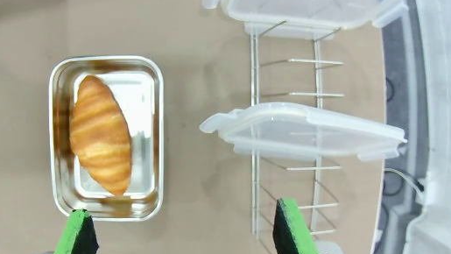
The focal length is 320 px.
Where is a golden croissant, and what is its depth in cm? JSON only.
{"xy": [100, 134], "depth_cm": 34.8}
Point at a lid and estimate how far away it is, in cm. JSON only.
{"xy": [321, 126], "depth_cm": 24.2}
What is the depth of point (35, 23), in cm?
37.4
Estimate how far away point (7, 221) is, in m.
0.407
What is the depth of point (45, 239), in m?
0.412
